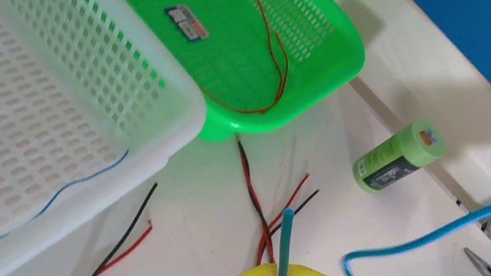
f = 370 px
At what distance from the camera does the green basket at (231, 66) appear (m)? 0.46 meters
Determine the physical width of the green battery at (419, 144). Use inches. 2 inches
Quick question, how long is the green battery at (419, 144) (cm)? 12 centimeters
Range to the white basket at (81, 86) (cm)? 34 centimeters
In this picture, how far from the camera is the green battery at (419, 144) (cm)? 40 centimeters
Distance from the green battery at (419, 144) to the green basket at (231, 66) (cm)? 24 centimeters
